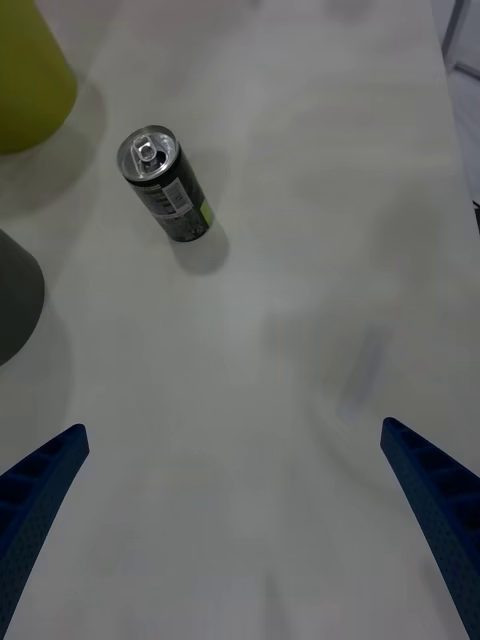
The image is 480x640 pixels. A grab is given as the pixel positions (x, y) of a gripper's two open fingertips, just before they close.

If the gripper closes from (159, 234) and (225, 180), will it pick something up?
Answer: No

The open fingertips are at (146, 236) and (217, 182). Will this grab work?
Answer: No

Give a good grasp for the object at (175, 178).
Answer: [[125, 199], [198, 153]]

